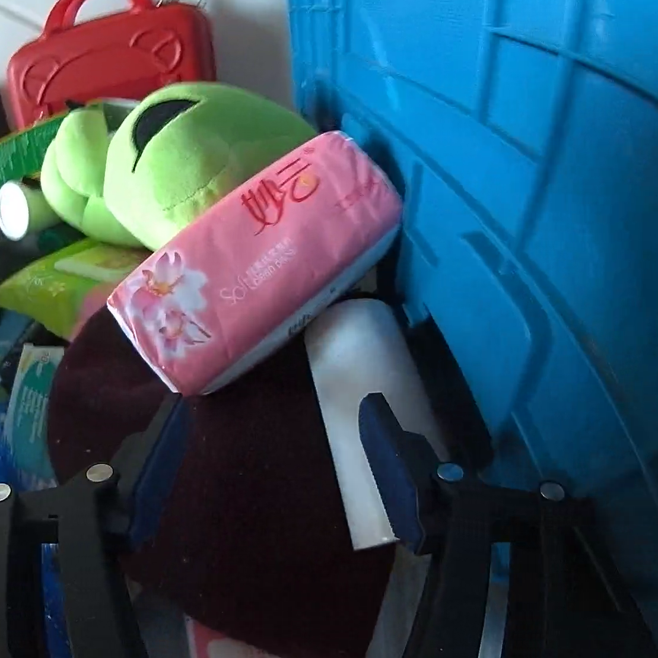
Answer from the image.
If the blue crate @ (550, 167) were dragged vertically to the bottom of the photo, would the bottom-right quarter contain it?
yes
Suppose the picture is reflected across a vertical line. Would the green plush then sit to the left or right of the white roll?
right
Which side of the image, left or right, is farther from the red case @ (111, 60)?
right
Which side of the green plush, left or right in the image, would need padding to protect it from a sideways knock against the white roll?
right
